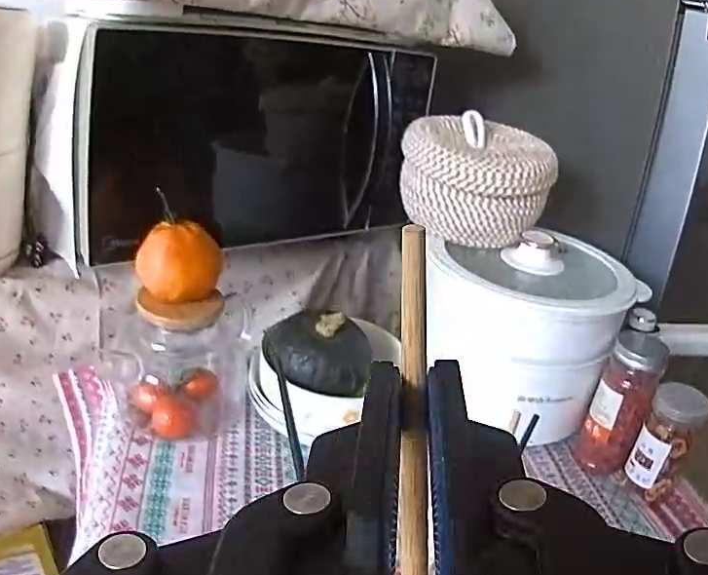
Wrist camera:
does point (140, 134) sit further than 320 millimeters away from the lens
Yes
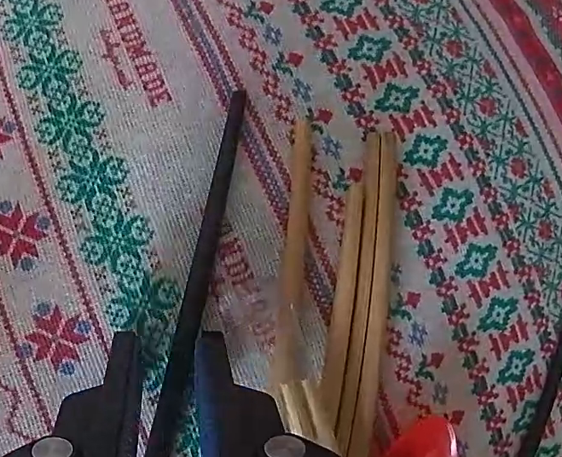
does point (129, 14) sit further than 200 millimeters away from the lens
No
